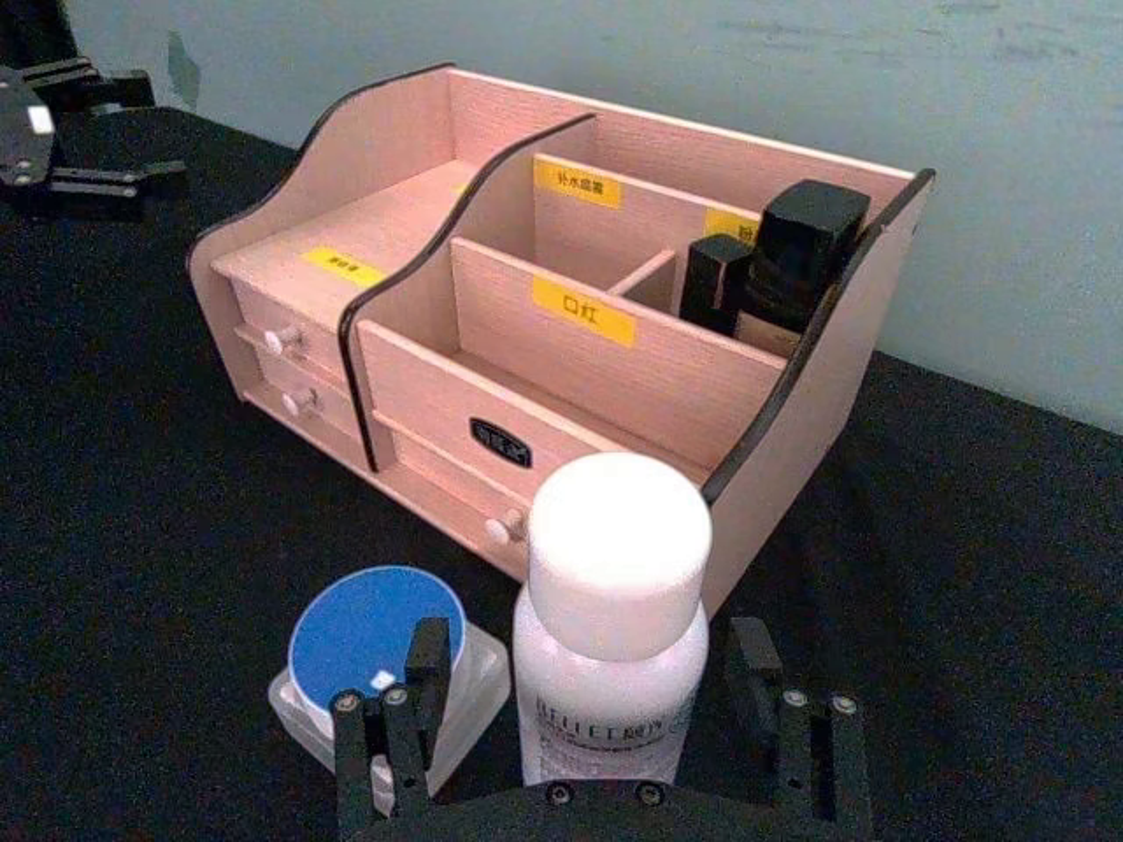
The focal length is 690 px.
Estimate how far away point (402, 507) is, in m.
0.324
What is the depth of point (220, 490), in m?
0.332
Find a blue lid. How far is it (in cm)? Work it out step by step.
Location: (353, 635)
Edge pixels: (290, 658), (458, 601)
Span in pixels = √((458 − 290)² + (658 − 601)²) = 177 px
Physical span ≈ 5.2 cm
Distance from the camera = focal length × physical span / span in pixels = 690 × 5.2 / 177 = 20.3 cm
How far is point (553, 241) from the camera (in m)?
0.348
